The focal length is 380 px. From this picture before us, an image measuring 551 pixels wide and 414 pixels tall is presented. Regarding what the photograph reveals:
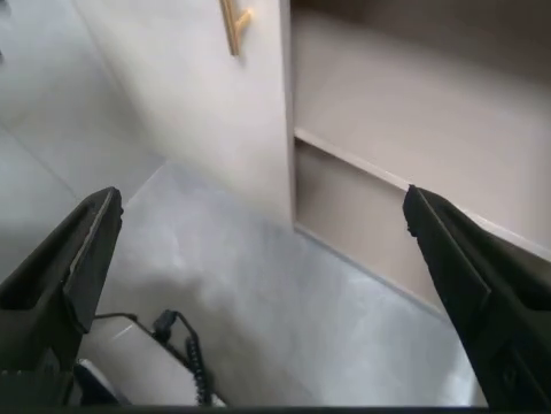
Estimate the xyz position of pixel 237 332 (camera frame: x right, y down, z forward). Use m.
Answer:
(-0.081, 0.263, 0.781)

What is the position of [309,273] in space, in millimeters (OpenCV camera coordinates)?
(71, 141, 817)

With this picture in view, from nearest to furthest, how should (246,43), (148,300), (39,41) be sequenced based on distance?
(246,43) → (39,41) → (148,300)

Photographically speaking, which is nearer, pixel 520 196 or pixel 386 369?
pixel 520 196

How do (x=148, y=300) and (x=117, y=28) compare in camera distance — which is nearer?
(x=117, y=28)

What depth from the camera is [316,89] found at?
1.820 feet

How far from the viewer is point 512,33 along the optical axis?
549mm

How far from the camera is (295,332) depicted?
0.763m

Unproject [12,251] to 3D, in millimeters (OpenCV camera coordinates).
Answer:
(-581, 98, 771)

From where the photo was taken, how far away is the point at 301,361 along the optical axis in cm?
73.6

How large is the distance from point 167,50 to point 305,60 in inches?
8.23

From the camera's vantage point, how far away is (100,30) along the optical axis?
596mm

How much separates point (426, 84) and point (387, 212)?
27.0 cm

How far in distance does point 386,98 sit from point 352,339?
45.9 centimetres

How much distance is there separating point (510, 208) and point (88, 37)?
705mm

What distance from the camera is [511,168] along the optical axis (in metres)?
0.468

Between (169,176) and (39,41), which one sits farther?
(169,176)

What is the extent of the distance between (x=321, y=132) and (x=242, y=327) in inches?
18.11

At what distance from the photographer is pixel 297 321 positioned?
2.540 ft

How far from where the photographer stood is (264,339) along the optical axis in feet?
2.508

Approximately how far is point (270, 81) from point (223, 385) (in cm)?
59.5

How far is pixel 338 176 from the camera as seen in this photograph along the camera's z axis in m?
0.782

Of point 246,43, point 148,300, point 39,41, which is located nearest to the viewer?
point 246,43
